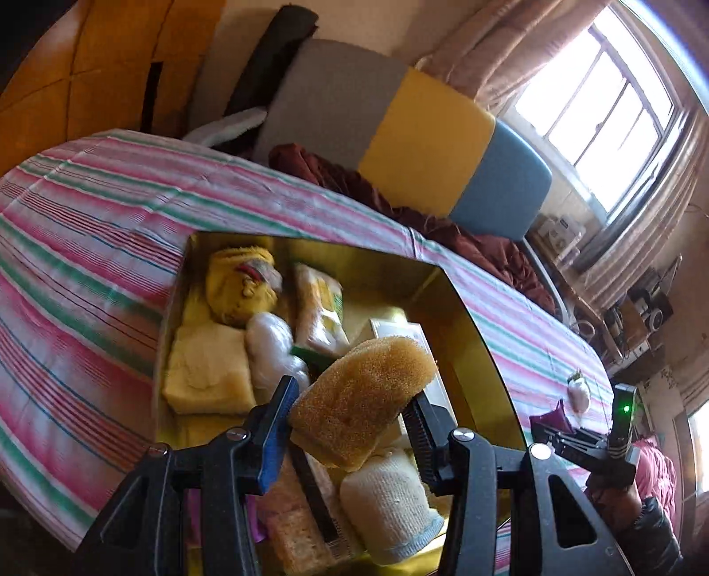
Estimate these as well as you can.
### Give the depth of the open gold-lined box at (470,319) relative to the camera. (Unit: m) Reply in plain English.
0.26 m, roughly.

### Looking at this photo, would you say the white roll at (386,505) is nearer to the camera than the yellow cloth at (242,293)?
yes

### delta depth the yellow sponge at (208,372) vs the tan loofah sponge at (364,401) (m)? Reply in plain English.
Just about 0.06 m.

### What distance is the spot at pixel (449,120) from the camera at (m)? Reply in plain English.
0.73 m, roughly.

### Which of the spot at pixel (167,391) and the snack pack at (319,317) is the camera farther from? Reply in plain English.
the snack pack at (319,317)

